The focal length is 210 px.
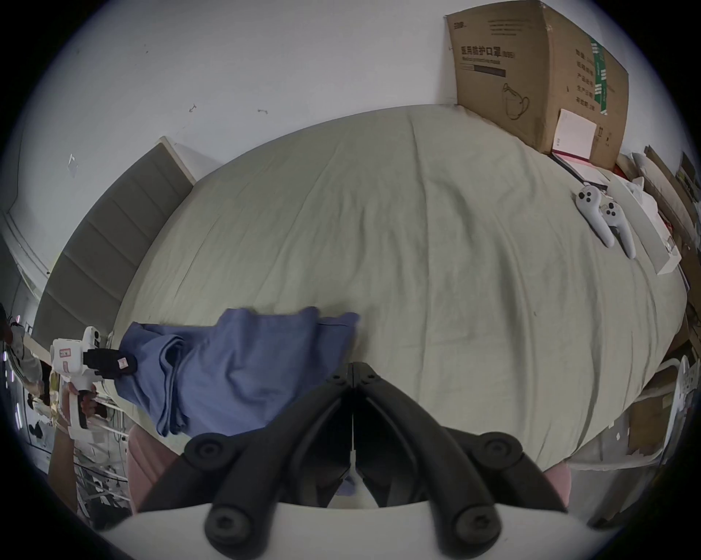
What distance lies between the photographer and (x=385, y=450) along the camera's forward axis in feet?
0.195

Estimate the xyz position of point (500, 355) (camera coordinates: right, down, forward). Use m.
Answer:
(0.148, 0.074, 0.161)

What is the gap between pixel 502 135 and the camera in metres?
0.410

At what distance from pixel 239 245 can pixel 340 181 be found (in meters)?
0.238

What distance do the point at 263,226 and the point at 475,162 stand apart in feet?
1.500

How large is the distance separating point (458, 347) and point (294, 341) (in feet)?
0.552

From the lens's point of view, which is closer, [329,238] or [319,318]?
[319,318]

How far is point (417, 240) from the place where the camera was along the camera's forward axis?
0.261 meters

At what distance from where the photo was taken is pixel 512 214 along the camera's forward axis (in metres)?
0.246

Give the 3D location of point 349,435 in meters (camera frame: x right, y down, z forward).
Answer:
(0.000, 0.070, 0.076)

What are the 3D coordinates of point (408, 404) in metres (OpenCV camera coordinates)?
(0.022, 0.047, 0.067)

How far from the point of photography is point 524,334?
16.2 cm

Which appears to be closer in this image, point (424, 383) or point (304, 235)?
point (424, 383)

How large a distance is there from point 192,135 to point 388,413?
53.45 inches

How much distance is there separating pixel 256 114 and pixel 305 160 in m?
0.596

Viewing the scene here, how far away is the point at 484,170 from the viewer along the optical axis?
31.9 cm

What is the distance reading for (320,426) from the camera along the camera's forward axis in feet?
0.188

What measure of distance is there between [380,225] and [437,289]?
0.421ft

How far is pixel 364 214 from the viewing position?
31.4 cm

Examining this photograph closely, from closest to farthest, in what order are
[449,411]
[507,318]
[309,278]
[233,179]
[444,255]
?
[449,411] < [507,318] < [444,255] < [309,278] < [233,179]

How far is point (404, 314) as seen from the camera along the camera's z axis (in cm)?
21.3

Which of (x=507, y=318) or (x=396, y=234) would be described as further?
(x=396, y=234)

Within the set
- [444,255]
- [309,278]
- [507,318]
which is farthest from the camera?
[309,278]
